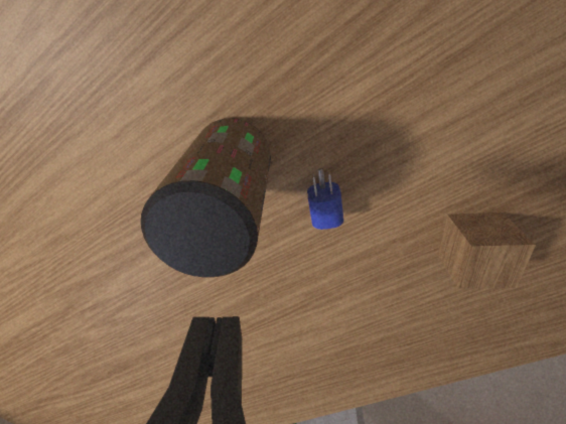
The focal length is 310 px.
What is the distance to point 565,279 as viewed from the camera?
0.338m

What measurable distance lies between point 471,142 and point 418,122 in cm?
4.9

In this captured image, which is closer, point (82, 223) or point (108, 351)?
point (82, 223)

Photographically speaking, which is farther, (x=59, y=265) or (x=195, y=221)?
(x=59, y=265)

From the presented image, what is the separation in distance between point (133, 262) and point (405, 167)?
29.7cm

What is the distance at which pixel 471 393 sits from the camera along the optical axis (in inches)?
71.53

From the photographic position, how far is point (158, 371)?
1.508 feet

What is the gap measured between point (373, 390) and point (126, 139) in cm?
45.9

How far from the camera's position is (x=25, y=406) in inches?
21.15

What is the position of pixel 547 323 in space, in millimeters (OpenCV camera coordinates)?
(299, 127, 374)

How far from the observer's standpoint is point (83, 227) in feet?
1.055

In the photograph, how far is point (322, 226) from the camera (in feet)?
0.891

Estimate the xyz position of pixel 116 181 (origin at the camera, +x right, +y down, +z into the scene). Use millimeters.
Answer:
(-159, -29, 292)

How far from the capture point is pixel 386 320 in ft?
1.253

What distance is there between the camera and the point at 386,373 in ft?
1.438

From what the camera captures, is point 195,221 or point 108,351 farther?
point 108,351

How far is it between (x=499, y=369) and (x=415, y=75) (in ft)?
1.312
